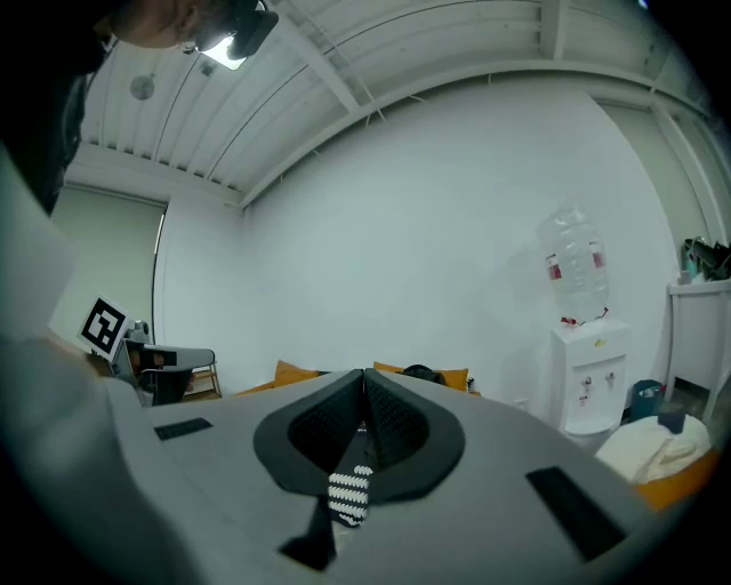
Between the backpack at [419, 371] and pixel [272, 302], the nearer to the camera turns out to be the backpack at [419, 371].
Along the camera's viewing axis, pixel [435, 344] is 91.1 centimeters out.
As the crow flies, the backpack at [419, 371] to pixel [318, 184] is 167.6 centimeters.
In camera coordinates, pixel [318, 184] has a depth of 144.4 centimeters.
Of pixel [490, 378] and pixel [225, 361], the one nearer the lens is pixel [490, 378].
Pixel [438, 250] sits 93.9 centimeters from the camera.
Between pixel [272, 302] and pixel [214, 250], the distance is 103.4 centimeters.
